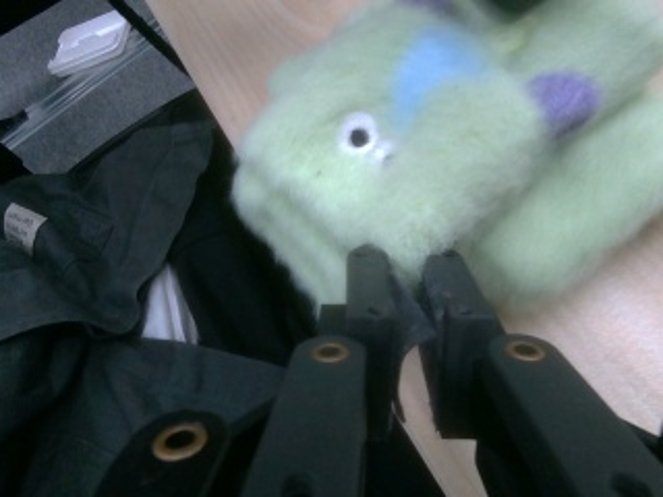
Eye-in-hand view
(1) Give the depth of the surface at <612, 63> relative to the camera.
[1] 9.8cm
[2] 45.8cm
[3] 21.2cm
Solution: 1
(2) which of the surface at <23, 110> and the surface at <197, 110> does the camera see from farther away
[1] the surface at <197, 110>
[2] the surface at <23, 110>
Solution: 2
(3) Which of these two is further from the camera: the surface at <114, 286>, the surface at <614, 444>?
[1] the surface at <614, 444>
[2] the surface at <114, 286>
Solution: 2
